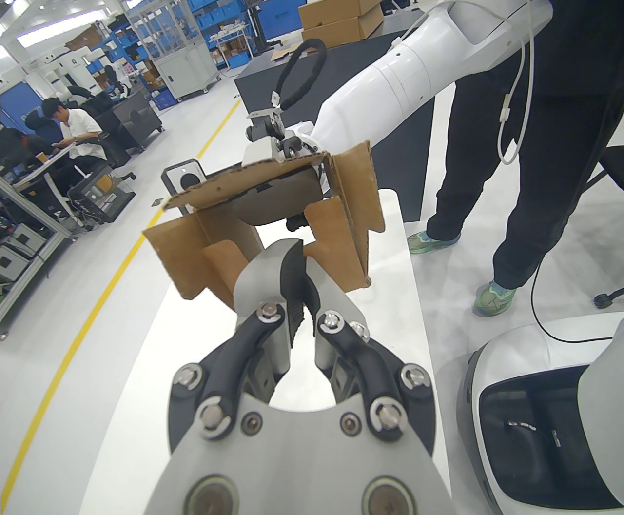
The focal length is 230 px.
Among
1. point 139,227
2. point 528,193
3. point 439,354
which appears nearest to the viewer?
point 528,193

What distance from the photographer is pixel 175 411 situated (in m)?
0.06

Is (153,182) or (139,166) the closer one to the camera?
(153,182)

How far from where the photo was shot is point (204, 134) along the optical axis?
10.501ft

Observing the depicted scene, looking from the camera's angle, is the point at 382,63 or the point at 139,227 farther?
the point at 139,227

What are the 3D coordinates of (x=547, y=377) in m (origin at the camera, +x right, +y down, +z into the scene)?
(0.643, 0.311, 0.559)

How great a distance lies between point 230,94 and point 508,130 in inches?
188.00

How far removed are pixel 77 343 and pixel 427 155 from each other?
2.40 meters

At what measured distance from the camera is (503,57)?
26.1 cm

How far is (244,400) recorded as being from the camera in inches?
2.48

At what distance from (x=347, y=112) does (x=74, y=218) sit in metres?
3.23

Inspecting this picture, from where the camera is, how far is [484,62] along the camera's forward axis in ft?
0.87

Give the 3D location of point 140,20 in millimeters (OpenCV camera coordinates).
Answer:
(-2987, -4370, 3795)

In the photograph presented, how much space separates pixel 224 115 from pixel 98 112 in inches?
69.57

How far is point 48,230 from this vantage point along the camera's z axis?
7.514 ft

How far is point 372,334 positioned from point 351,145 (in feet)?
0.98

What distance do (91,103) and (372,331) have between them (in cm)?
472.2

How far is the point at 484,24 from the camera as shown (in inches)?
9.29

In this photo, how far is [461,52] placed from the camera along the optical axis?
0.848 ft

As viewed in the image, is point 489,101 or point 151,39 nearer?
point 489,101

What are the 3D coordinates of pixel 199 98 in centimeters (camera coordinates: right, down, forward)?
(-213.9, -328.7, 460.6)

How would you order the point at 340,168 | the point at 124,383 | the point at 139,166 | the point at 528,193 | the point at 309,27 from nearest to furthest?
1. the point at 340,168
2. the point at 528,193
3. the point at 309,27
4. the point at 124,383
5. the point at 139,166

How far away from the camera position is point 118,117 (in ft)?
10.36
